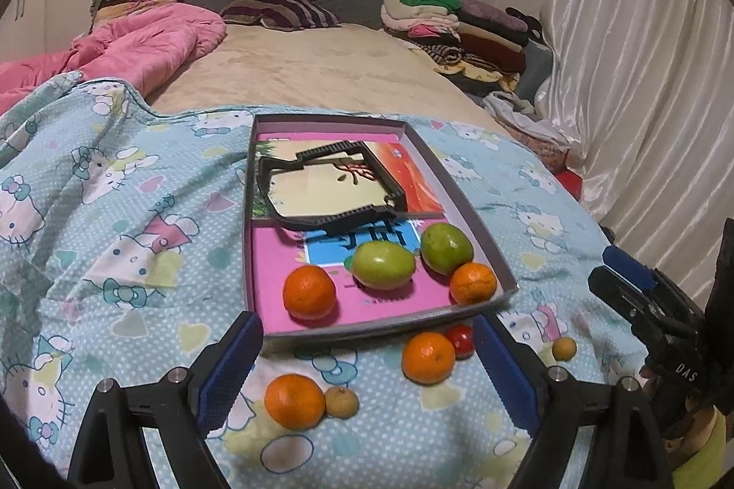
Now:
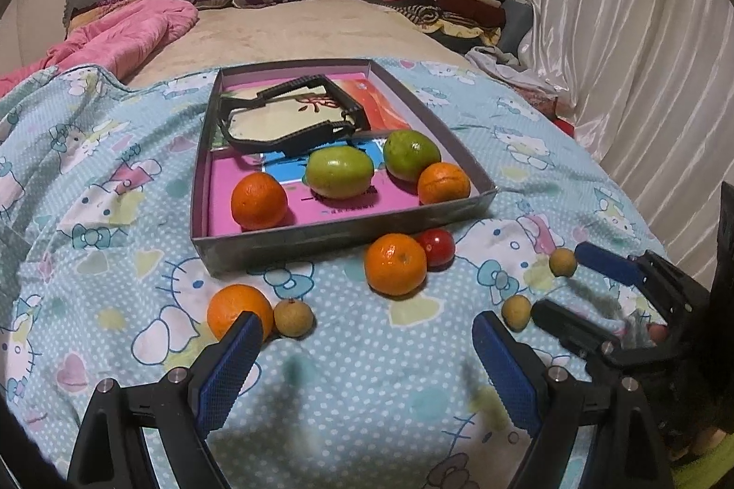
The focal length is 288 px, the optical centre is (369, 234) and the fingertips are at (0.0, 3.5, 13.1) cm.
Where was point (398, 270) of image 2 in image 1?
[433, 367]
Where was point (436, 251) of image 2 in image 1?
[463, 346]
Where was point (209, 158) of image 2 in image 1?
[250, 228]
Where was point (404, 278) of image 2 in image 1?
[436, 373]
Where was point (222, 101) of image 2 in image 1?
[263, 162]
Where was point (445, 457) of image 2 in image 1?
out of view
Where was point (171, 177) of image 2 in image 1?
[211, 243]
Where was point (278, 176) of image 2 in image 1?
[322, 259]
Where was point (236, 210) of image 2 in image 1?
[288, 301]
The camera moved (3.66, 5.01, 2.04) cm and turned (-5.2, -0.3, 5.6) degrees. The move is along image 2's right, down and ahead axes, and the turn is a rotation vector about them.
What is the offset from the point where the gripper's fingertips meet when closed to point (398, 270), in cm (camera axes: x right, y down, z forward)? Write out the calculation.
In image 1: (433, 367)
Lens distortion: too large to triangulate
Estimated depth ≈ 16.8 cm
Right of the camera = (x − centre x) × depth ÷ focal length = (398 − 369) × 16.8 ÷ 288 = 1.7 cm
Down from the camera = (y − centre y) × depth ÷ focal length = (270 − 234) × 16.8 ÷ 288 = 2.1 cm
From the fingertips = (right, down, depth) − fingertips = (1.7, 2.1, 16.8) − (0.0, 3.5, 13.1) = (1.7, -1.4, 3.7) cm
Would closing now pinch that exact spot? no
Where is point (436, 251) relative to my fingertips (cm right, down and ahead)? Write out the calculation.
In image 1: (463, 346)
Lens distortion: too large to triangulate
Estimated depth ≈ 19.0 cm
Right of the camera = (x − centre x) × depth ÷ focal length = (436 − 369) × 19.0 ÷ 288 = 4.4 cm
Down from the camera = (y − centre y) × depth ÷ focal length = (251 − 234) × 19.0 ÷ 288 = 1.1 cm
From the fingertips = (right, down, depth) − fingertips = (4.4, 1.1, 19.0) − (0.0, 3.5, 13.1) = (4.4, -2.4, 5.9) cm
Would closing now pinch that exact spot? no
